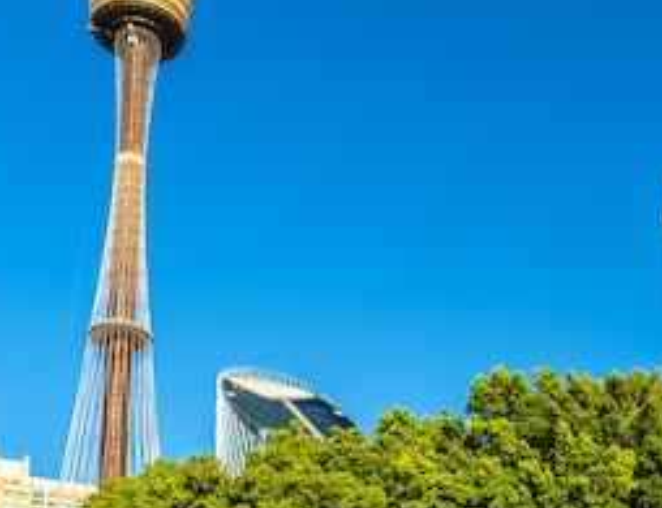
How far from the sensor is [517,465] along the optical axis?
3722 centimetres

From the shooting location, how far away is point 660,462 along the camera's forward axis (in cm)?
3856

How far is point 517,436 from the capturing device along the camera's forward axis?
38.4 m

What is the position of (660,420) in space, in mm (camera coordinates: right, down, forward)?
(9456, 4762, 38838)

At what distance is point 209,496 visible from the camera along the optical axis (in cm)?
3816

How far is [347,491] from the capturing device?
3652 centimetres

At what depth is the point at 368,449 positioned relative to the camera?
38.8m

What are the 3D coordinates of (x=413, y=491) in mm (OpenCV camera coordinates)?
(2183, 6338, 36523)

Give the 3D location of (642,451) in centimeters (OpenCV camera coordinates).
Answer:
(894, 566, 3882)

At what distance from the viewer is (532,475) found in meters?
36.6

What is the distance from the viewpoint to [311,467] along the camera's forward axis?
123 ft

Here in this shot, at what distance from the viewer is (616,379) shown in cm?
4011
